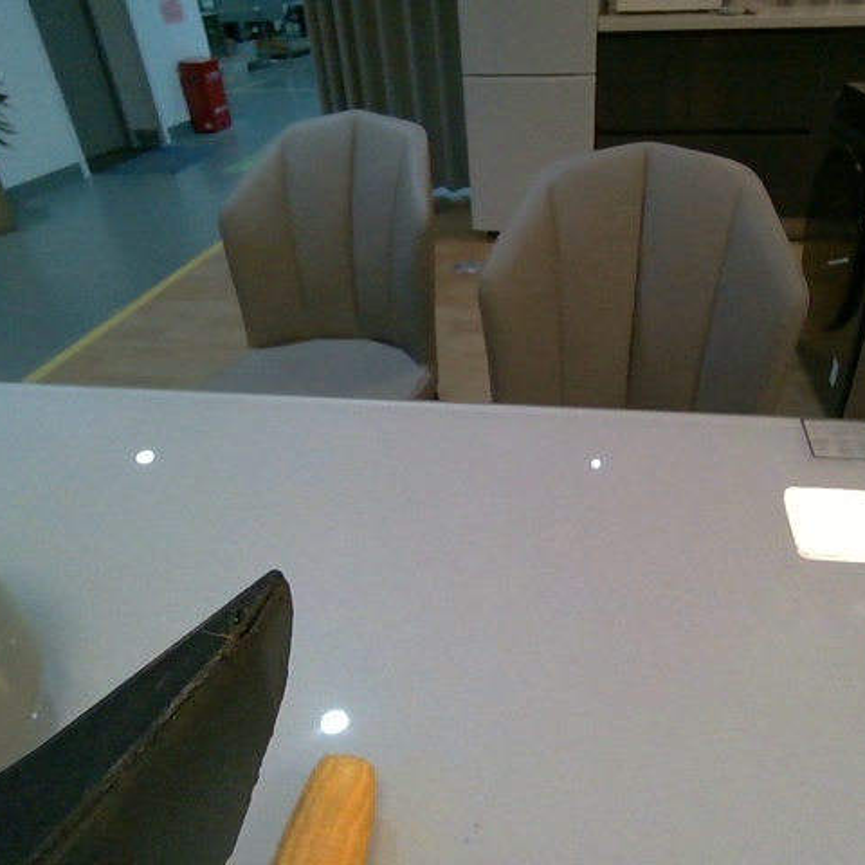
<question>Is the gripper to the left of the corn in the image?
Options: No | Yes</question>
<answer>No</answer>
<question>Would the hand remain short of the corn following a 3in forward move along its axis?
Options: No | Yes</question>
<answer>Yes</answer>
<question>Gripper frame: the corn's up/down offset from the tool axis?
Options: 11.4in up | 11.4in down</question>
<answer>11.4in down</answer>
